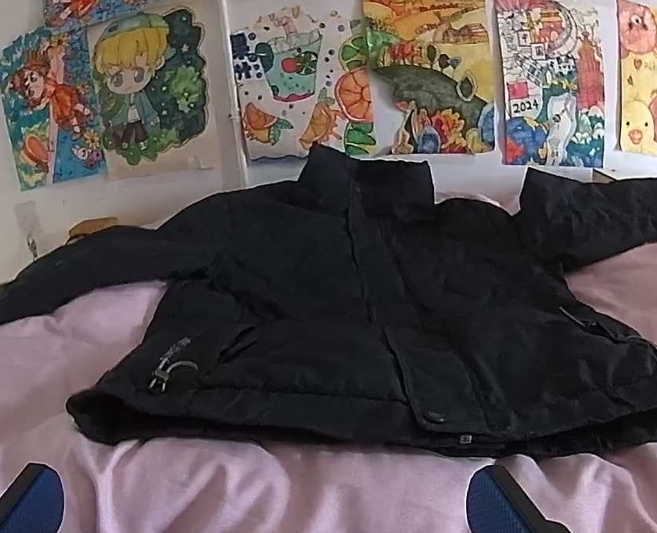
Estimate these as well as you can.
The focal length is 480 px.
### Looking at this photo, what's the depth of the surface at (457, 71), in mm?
886 mm

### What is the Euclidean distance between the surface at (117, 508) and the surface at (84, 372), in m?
0.205 m

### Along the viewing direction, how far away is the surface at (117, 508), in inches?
8.7 in

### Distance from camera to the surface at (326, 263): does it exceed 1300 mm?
No

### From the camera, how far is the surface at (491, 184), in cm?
96.7 cm

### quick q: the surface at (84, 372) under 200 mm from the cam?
No

